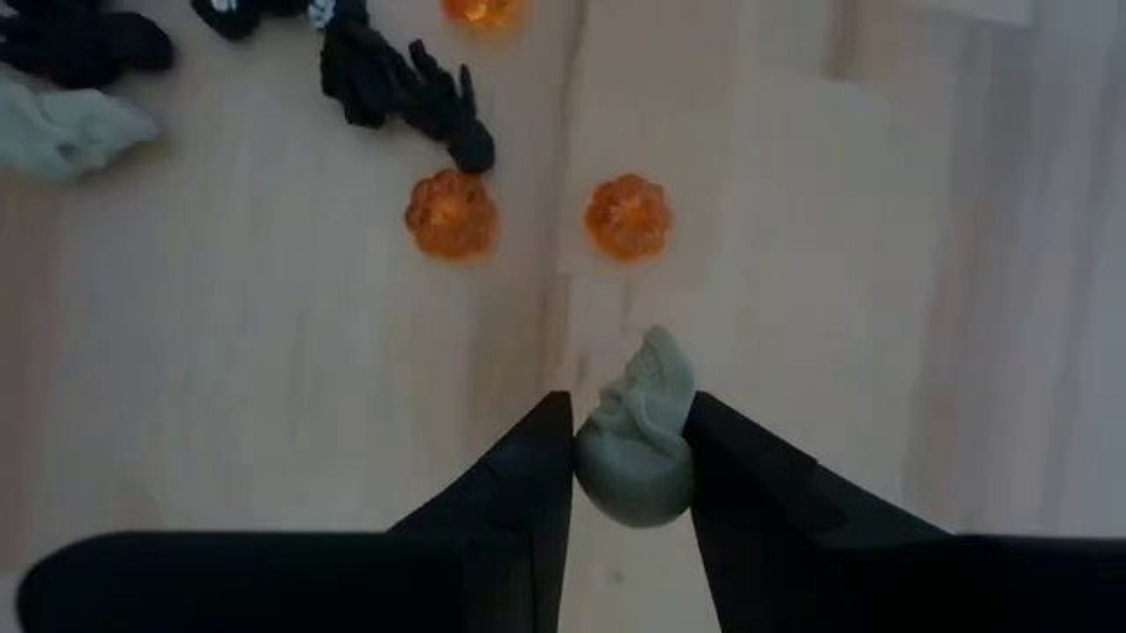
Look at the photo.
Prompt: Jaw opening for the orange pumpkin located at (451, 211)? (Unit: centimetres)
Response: 2.2 cm.

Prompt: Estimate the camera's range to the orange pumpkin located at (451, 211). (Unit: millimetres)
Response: 148 mm.

